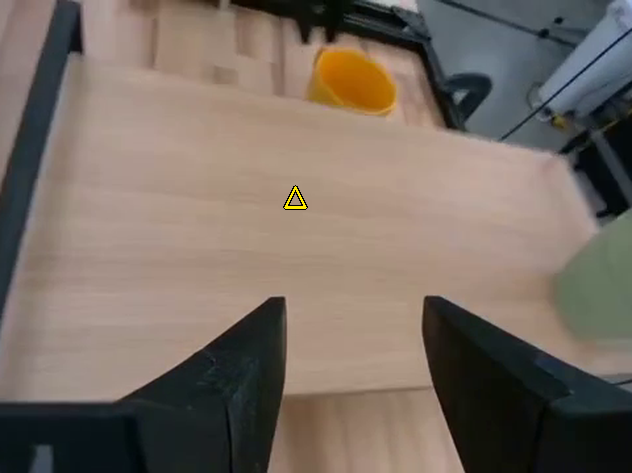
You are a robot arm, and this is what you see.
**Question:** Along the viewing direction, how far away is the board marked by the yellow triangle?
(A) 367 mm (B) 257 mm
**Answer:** (B) 257 mm

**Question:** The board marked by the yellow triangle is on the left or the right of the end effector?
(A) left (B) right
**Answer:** (A) left

